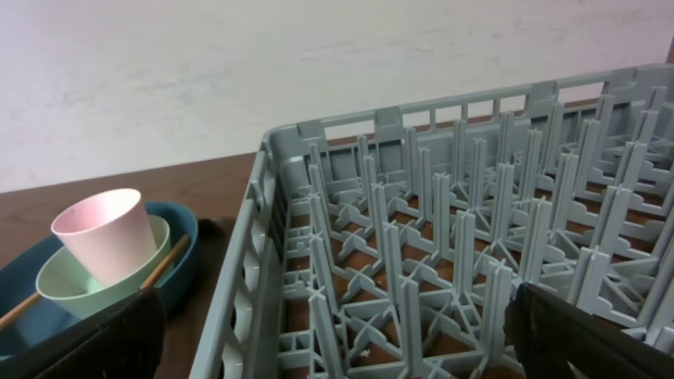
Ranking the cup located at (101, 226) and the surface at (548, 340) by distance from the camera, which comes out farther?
The farther one is the cup located at (101, 226).
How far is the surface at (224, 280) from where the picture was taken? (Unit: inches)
Roughly 8.4 inches.
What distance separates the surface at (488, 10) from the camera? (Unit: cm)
Depth: 53.1 centimeters.
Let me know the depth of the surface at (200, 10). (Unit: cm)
About 51.6 centimeters from the camera.
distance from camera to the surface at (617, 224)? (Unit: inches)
Approximately 9.9 inches.
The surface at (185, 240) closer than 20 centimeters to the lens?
No.
